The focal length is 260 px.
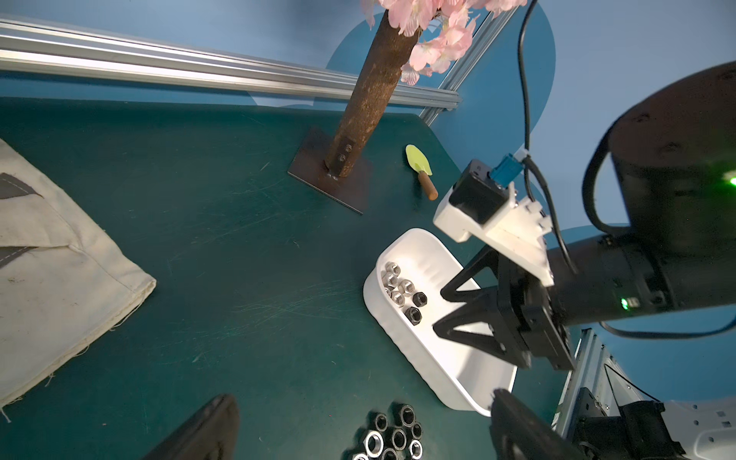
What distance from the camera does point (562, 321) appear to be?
19.9 centimetres

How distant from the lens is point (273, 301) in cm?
30.2

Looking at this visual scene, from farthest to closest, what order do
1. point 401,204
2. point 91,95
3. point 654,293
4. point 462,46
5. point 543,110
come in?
point 543,110
point 401,204
point 91,95
point 462,46
point 654,293

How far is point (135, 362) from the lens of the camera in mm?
223

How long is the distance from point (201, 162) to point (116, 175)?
0.084 m

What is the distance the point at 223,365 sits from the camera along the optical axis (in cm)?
25.2

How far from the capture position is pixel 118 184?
27.7 centimetres

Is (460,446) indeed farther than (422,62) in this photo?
Yes

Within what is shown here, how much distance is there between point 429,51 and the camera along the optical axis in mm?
265

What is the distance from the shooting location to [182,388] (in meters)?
0.231

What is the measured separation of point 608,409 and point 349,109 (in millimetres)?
736

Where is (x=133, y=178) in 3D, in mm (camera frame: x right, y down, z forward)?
(-256, -71, 286)

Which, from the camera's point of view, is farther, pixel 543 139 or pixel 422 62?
pixel 543 139

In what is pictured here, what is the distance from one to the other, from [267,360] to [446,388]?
223 mm

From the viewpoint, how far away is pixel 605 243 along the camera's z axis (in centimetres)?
19.1

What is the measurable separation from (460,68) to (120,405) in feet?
2.630

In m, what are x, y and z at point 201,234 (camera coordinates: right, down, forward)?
(-0.186, -0.013, 0.295)

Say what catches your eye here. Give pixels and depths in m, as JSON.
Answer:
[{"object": "beige work glove", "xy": [59, 258], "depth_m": 0.226}, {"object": "plate", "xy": [314, 158], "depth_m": 0.432}, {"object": "loose nuts", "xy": [394, 436], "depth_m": 0.293}]
